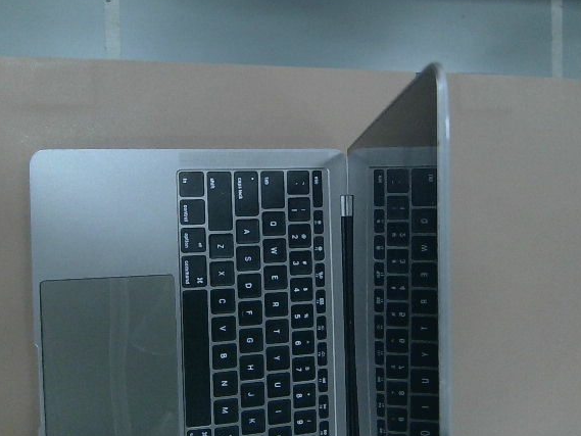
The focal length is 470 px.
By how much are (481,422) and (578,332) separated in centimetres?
11.2

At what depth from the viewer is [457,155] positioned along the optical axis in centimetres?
37.5

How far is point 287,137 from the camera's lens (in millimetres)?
351

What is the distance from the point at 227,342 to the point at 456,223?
199 millimetres

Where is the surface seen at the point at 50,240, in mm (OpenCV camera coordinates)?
(-157, 15, 311)

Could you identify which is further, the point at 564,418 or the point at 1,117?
the point at 564,418

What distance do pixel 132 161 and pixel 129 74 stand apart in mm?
64

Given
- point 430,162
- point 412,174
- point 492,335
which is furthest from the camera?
point 492,335

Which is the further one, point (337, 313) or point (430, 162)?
point (337, 313)

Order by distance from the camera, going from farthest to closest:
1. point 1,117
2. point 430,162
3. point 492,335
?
1. point 492,335
2. point 1,117
3. point 430,162

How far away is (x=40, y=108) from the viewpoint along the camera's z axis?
0.319m

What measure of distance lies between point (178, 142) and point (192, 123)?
0.68 inches

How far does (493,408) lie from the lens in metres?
0.382

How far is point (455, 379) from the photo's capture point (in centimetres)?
37.6

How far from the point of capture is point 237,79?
34.5 centimetres

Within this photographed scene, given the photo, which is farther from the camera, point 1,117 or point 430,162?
point 1,117

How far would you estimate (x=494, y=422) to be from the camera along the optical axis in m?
0.382

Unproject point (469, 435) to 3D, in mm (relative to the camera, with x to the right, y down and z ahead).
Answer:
(143, 174, 378)

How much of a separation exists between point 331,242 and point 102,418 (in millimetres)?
195

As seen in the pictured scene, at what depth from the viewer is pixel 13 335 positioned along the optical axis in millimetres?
312

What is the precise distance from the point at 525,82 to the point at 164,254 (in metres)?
0.314

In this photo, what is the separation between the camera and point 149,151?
32.2 cm

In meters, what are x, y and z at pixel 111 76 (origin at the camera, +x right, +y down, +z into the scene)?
(-0.124, -0.098, 0.329)
